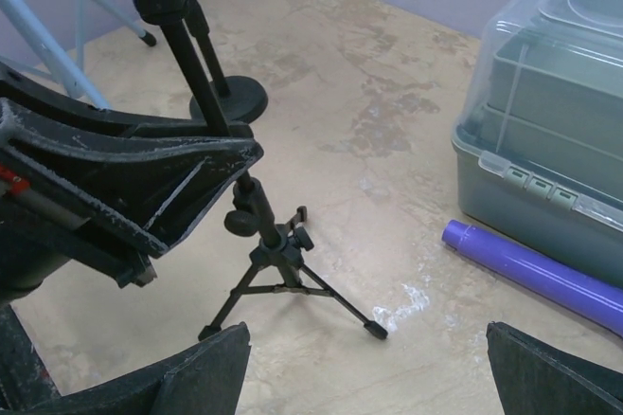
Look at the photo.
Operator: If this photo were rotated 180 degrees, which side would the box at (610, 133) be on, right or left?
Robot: Left
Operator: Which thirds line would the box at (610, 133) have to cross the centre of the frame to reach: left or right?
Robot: Left
